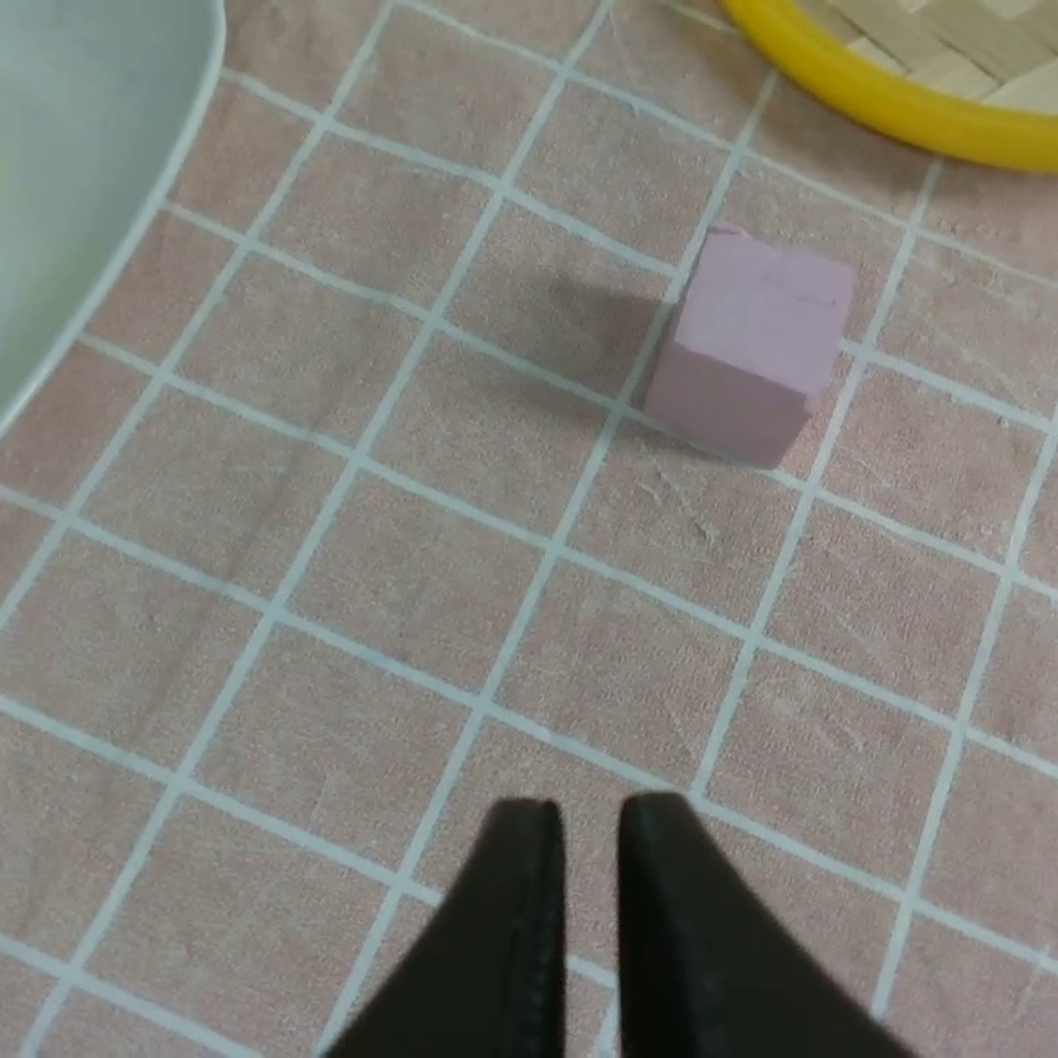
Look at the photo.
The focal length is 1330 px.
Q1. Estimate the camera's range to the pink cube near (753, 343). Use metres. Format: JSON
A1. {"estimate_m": 0.280}

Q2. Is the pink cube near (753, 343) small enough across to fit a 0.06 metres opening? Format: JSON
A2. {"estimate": true}

